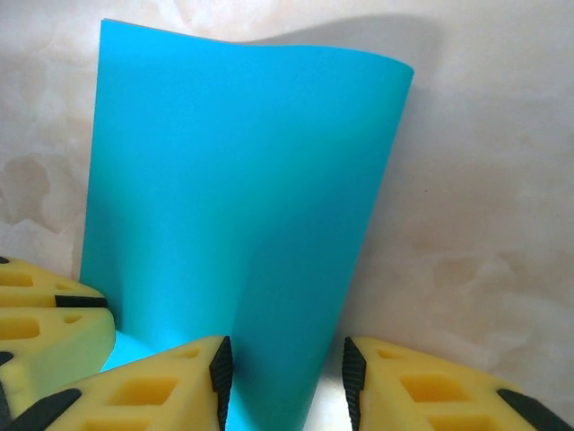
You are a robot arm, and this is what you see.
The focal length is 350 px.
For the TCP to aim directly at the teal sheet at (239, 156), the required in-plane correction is 1 inch to the left and 2 inches up.
